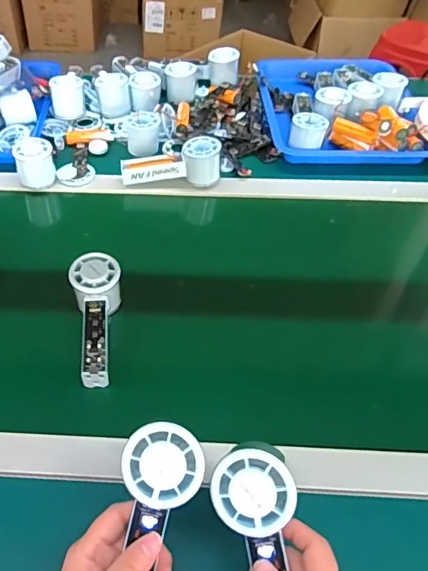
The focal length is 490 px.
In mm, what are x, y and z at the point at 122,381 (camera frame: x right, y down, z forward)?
(-114, 116, 577)

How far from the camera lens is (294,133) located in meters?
0.806

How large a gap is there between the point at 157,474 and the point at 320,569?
0.426 feet

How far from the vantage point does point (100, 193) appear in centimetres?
74.9

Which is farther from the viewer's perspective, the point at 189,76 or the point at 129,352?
the point at 189,76

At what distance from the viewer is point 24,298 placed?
602 mm

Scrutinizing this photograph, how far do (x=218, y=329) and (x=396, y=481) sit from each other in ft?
0.807

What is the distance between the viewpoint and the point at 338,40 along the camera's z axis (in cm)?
248.1

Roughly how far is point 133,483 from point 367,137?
2.214ft

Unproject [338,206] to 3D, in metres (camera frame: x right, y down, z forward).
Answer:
(0.173, -0.114, 0.741)

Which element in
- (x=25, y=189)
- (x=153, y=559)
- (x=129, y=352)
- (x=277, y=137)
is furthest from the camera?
(x=277, y=137)

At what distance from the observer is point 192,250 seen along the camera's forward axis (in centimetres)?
83.0

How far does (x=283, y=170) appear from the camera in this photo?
0.814 metres

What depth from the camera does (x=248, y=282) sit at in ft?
2.091

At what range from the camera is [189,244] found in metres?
0.826

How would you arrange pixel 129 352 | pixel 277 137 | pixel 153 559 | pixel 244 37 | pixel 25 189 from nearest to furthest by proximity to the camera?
pixel 153 559, pixel 129 352, pixel 25 189, pixel 277 137, pixel 244 37

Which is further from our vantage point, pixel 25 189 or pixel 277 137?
pixel 277 137

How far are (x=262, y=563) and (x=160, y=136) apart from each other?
0.665m

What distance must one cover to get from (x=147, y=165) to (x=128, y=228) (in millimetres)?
111

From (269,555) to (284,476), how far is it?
0.185 feet

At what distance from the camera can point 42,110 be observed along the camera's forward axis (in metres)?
0.825

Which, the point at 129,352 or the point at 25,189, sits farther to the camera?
the point at 25,189

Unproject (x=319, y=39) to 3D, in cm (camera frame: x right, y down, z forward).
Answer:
(49.0, -120.4, 253.1)
